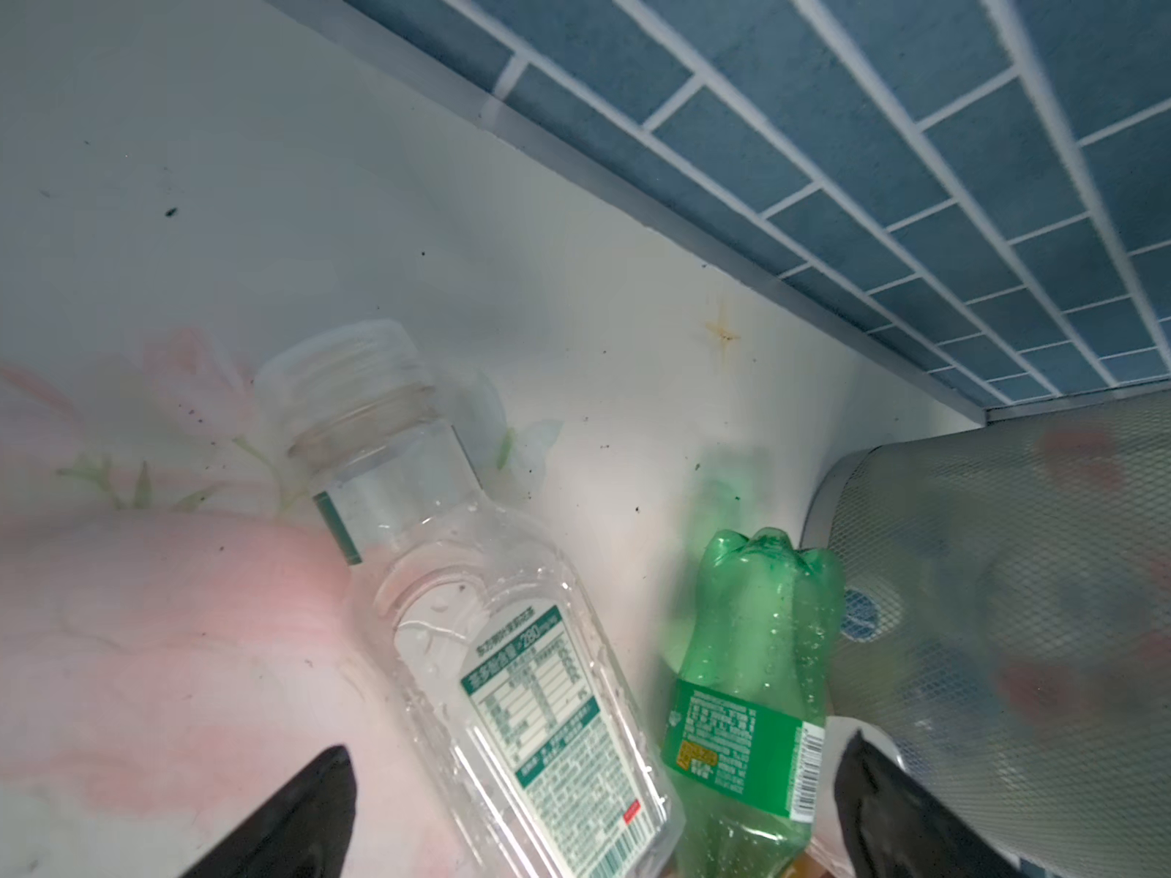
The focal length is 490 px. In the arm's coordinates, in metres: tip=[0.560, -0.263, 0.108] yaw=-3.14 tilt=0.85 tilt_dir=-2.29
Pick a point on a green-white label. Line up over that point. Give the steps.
Green-white label: at (488, 646)
Spot straight below the gripper: (509, 720)
Offset right in the picture ≈ -0.006 m
Offset up in the picture ≈ 0.016 m
Picture right, in the arm's axes = (cos(yaw), sin(yaw)) = (cos(-3.14), sin(-3.14)) = (-1.000, -0.002)
Picture up, in the arm's axes = (-sin(yaw), cos(yaw)) = (0.002, -1.000)
Move = offset right × picture right + offset up × picture up = -0.006 × (-1.000, -0.002) + 0.016 × (0.002, -1.000) = (0.006, -0.016) m
New position = tip + move = (0.560, -0.263) + (0.006, -0.016) = (0.566, -0.279) m
Distance to move = √(0.006² + (-0.016)²) = 0.017 m
Lined up before the move (within 0.02 m)? 0.017 < 0.02, so yes
